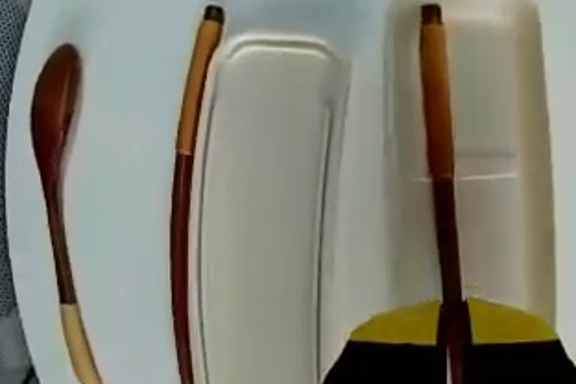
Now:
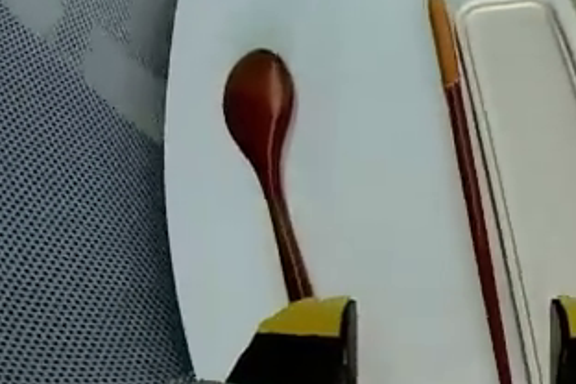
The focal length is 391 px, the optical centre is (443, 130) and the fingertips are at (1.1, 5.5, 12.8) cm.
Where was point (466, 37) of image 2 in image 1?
[215, 86]
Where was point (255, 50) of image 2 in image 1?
[64, 46]
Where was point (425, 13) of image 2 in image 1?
[194, 39]
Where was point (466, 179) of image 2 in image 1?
[175, 291]
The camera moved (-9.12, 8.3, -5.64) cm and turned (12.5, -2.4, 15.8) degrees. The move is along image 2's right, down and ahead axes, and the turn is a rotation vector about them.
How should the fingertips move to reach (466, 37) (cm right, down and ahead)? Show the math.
Match in image 1: (215, 86)
Lens distortion: too large to triangulate
Depth by eye ≈ 19.6 cm
Right of the camera = (x - centre x) · depth / focal length = (466 - 443) · 19.6 / 391 = 1.2 cm
Down from the camera = (y - centre y) · depth / focal length = (37 - 130) · 19.6 / 391 = -4.7 cm
Offset = (right, down, depth) - fingertips = (1.2, -4.7, 19.6) - (1.1, 5.5, 12.8) = (0.1, -10.2, 6.8) cm
Is that point where the fingertips would close? no
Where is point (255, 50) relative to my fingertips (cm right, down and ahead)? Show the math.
Match in image 1: (64, 46)
Lens distortion: too large to triangulate
Depth by eye ≈ 19.0 cm
Right of the camera ≈ -10.1 cm
Down from the camera ≈ -4.3 cm
Offset = (right, down, depth) - fingertips = (-10.1, -4.3, 19.0) - (1.1, 5.5, 12.8) = (-11.2, -9.8, 6.2) cm
Is that point where the fingertips would close? no
